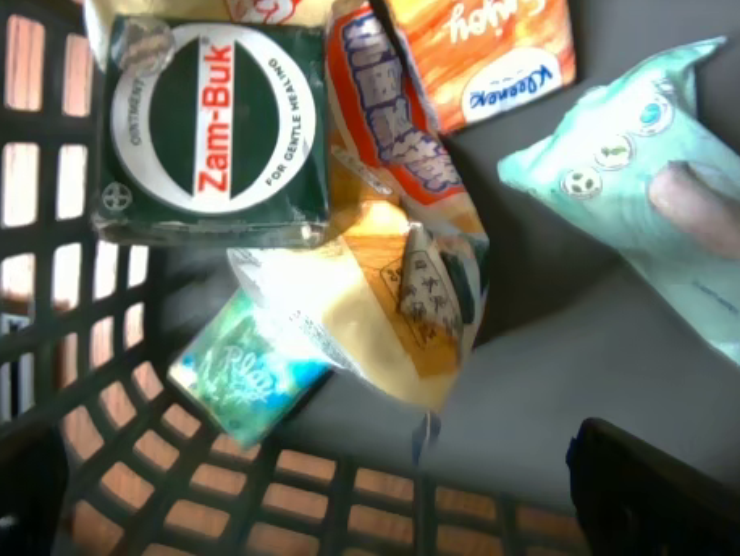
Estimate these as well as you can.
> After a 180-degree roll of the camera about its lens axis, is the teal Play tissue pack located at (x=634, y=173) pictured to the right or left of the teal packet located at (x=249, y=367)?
Left.
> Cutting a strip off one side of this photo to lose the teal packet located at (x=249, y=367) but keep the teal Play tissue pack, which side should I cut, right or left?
Left.
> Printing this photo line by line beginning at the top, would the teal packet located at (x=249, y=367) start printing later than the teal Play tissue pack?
Yes.
